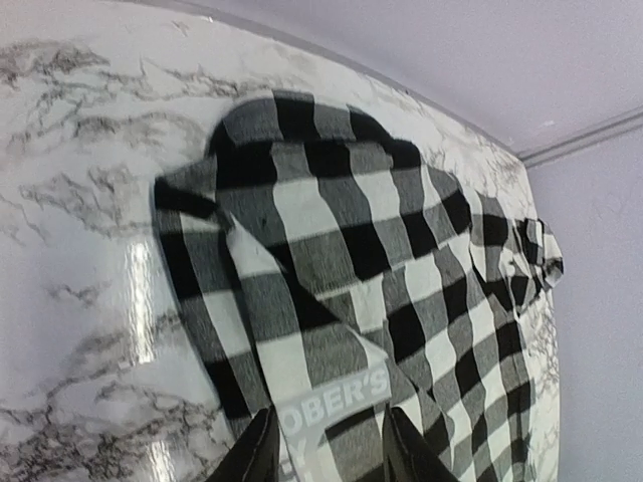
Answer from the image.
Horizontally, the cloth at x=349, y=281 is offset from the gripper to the right.
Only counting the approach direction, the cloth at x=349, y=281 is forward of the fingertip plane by 0.133 m.
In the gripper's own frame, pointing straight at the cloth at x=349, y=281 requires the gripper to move down.
